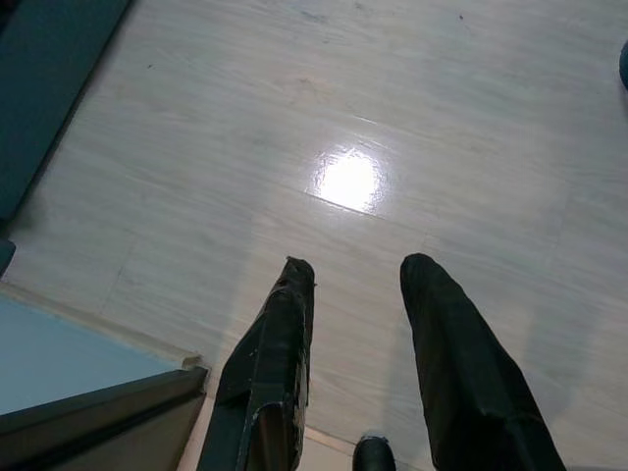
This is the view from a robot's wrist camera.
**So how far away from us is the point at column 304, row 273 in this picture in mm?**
97 millimeters

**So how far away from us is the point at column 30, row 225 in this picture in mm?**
747 millimeters

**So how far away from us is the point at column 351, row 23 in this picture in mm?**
800 millimeters

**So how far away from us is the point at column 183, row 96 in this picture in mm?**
806 millimeters

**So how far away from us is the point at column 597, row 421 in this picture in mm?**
611 millimeters

